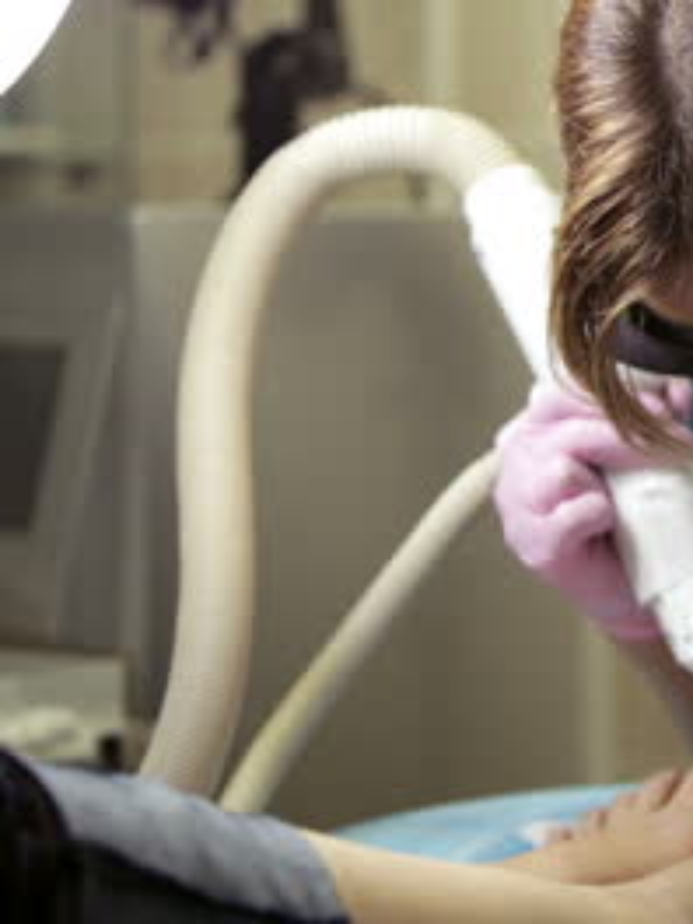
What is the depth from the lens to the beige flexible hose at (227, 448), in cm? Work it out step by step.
Edge pixels: (368, 107), (308, 720)
Real span across the view ≈ 32.3 cm
Apparent span = √((368 - 308)² + (720 - 107)²) = 616 px
Focal length ≈ 4260 px
Distance = focal length · real span / apparent span = 4260 · 32.3 / 616 = 223.4 cm
